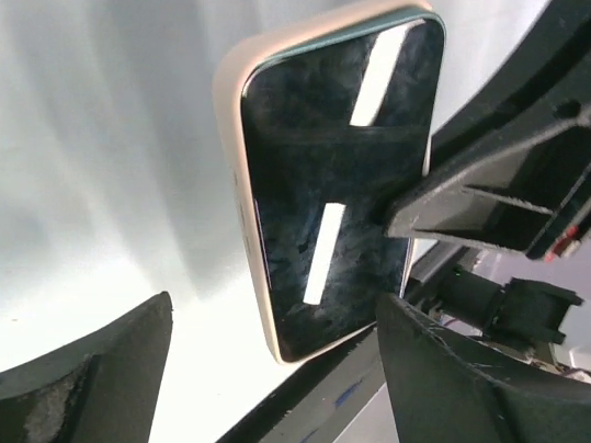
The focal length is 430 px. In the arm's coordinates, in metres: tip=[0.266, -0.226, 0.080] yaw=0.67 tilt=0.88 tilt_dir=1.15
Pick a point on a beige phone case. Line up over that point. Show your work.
Beige phone case: at (252, 52)
Where the gripper would land: (152, 237)
Gap right in the image ≈ 0.001 m
Gap up in the image ≈ 0.080 m
Image right, in the arm's axes = (cos(yaw), sin(yaw)) = (cos(0.67), sin(0.67)) = (0.784, 0.621)
Image up, in the arm's axes = (-sin(yaw), cos(yaw)) = (-0.621, 0.784)
Move = gap right × image right + gap up × image up = 0.001 × (0.784, 0.621) + 0.080 × (-0.621, 0.784) = (-0.049, 0.063) m
Target = tip + move = (0.266, -0.226) + (-0.049, 0.063) = (0.217, -0.163) m
Distance to move = √((-0.049)² + 0.063²) = 0.080 m
Lined up already (within 0.02 m)? 0.080 ≥ 0.02, so no
